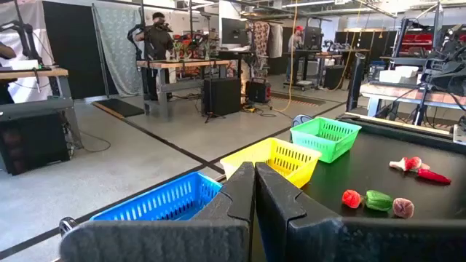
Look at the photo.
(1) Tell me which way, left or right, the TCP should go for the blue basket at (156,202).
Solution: left
